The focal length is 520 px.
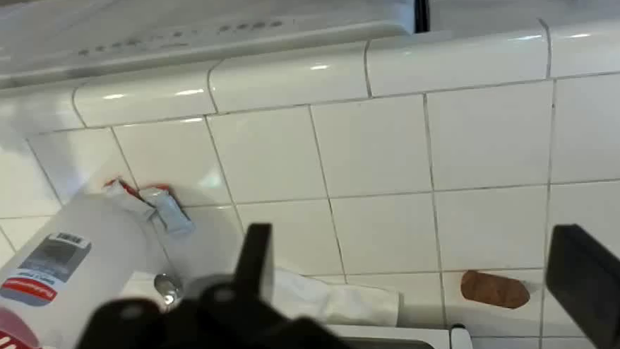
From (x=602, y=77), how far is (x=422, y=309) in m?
0.33

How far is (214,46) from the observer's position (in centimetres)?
55.5

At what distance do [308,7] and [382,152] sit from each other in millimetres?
206

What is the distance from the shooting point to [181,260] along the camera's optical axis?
653mm

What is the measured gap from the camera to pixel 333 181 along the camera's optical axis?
548 millimetres

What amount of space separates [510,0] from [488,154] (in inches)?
5.95

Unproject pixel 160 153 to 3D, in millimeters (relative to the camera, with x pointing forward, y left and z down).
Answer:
(571, 164, -23)

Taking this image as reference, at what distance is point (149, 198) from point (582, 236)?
52.7cm

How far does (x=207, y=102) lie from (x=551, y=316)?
0.46m

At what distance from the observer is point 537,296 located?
58.3cm

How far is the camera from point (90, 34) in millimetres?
733

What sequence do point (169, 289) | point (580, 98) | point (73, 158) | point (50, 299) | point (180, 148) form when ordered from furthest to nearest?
point (169, 289) → point (73, 158) → point (180, 148) → point (50, 299) → point (580, 98)

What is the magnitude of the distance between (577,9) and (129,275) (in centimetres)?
53.9

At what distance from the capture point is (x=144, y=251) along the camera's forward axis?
0.64 metres

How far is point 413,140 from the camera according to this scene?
50.3 centimetres

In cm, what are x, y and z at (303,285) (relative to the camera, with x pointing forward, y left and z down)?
(62.9, 0.8, 13.6)

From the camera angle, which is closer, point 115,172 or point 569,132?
point 569,132

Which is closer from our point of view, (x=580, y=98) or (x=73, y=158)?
(x=580, y=98)

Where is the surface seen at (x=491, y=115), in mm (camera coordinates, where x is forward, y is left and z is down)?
(472, -166, -54)

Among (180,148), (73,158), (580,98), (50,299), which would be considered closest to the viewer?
(580,98)

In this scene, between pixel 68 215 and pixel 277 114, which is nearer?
pixel 277 114

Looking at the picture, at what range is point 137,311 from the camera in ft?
0.35

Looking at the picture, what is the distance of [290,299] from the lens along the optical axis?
637 millimetres
